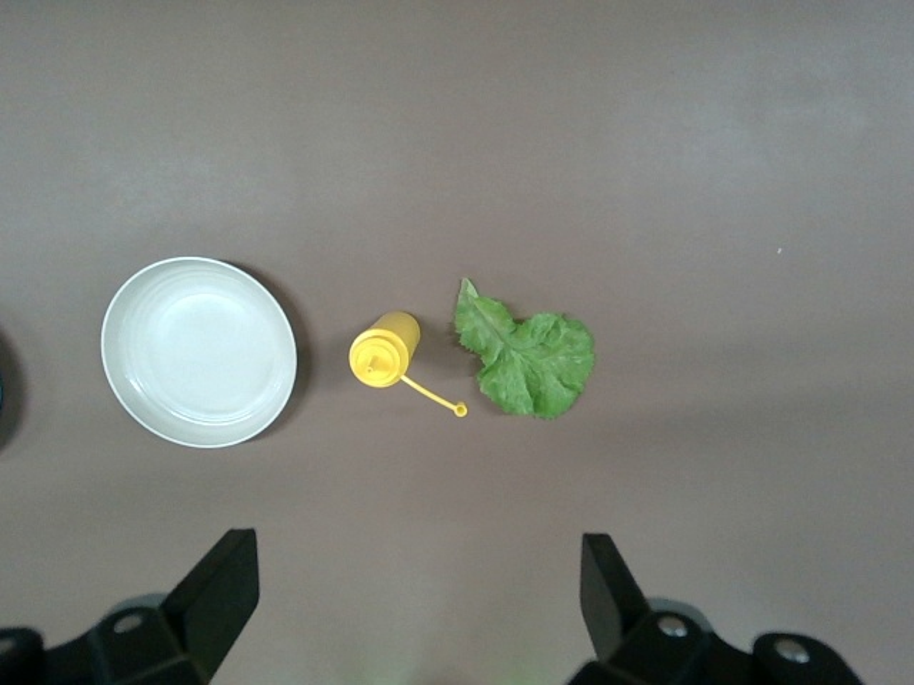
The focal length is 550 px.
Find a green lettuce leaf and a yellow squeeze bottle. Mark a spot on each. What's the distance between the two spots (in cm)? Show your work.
Green lettuce leaf: pixel (537, 360), depth ~ 56.4 cm
Yellow squeeze bottle: pixel (382, 350), depth ~ 42.5 cm
Gap across the image ~ 13.9 cm
Depth gap = 56.4 - 42.5 = 13.9 cm
Distance = sqrt(gap across the image**2 + depth gap**2) = sqrt(13.9**2 + 13.9**2) = 19.7 cm
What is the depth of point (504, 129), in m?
0.536
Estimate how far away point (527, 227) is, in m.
0.555
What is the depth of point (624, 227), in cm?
55.4
